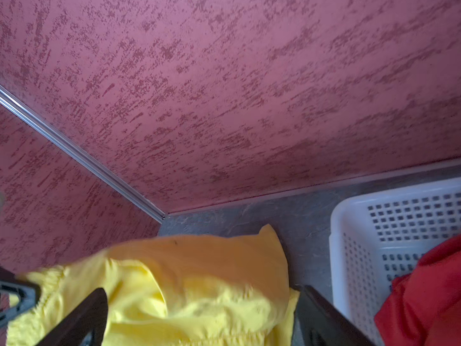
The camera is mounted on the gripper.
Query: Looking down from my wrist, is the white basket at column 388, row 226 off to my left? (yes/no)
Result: no
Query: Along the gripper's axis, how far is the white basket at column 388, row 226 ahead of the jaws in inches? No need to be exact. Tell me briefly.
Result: Something like 8 inches.
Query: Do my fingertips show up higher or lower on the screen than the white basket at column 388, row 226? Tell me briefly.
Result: In the shot, the fingertips appear lower than the white basket at column 388, row 226.
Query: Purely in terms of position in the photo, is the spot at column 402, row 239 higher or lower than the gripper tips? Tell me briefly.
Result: The spot at column 402, row 239 is higher in the photo.
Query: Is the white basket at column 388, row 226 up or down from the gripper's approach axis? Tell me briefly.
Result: Move down.
